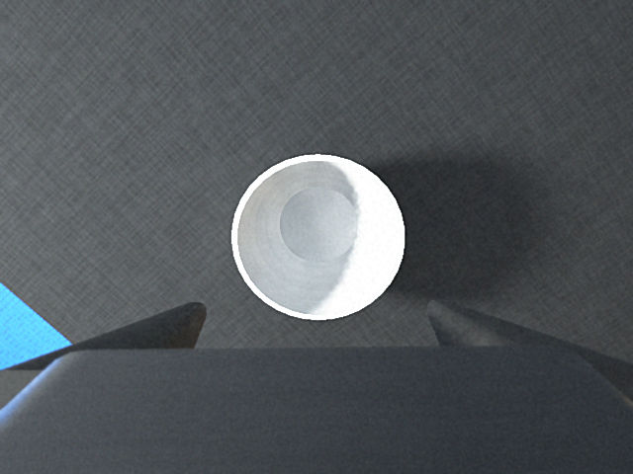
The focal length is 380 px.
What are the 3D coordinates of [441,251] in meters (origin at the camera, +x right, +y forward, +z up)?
(0.086, 0.262, -0.010)

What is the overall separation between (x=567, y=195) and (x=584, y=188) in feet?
0.036

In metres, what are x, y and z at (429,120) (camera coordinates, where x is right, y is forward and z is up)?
(0.071, 0.238, 0.073)

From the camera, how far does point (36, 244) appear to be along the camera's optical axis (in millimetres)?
266

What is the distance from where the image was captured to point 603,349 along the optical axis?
28.2 centimetres

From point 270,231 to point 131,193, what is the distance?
97 millimetres

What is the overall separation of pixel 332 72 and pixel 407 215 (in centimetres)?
10.3

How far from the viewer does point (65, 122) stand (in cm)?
24.2

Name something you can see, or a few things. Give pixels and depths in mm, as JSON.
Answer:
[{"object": "bowl", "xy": [317, 237], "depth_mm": 257}]

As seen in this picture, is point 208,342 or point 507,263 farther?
point 208,342

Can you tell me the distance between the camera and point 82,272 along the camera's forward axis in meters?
0.272

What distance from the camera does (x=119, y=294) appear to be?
276mm

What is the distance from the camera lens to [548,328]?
27.8 cm

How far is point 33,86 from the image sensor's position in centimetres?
23.6

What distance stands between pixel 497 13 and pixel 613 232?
162mm

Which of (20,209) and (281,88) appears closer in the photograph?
(281,88)

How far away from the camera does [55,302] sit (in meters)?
0.279

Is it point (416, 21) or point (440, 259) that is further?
point (440, 259)
